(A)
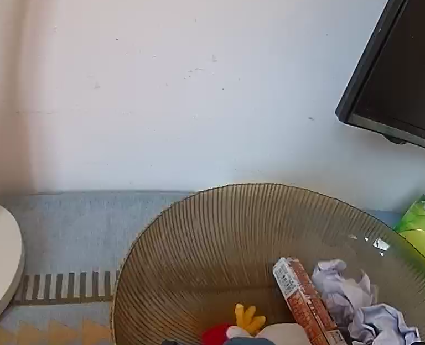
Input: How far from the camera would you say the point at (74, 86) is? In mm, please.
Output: approx. 287 mm
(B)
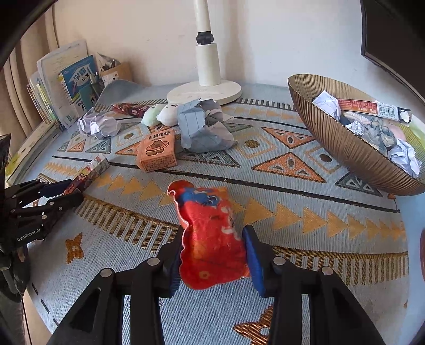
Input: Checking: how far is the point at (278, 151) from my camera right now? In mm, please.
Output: approx. 185 mm
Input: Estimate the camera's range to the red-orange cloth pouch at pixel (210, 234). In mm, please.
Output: approx. 97 mm
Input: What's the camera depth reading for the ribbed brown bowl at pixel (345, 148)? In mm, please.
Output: approx. 108 mm
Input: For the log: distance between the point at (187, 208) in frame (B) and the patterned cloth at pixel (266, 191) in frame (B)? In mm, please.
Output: approx. 81 mm
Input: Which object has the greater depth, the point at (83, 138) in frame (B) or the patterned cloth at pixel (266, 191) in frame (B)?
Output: the point at (83, 138) in frame (B)
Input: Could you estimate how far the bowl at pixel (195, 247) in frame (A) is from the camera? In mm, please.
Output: approx. 263 mm
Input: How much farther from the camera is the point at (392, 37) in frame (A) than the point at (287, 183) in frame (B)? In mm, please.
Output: 50 mm
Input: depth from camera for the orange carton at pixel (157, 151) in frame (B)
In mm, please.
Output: approx. 172 mm
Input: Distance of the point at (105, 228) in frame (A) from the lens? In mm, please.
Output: approx. 313 mm
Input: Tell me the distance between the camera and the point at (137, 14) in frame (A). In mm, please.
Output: approx. 264 mm
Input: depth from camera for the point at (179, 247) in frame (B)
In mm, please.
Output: approx. 91 mm
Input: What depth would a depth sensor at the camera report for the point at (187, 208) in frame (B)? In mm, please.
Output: approx. 109 mm
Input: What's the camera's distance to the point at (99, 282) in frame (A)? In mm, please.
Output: approx. 262 mm
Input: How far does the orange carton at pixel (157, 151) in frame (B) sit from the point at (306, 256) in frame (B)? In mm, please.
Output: approx. 179 mm
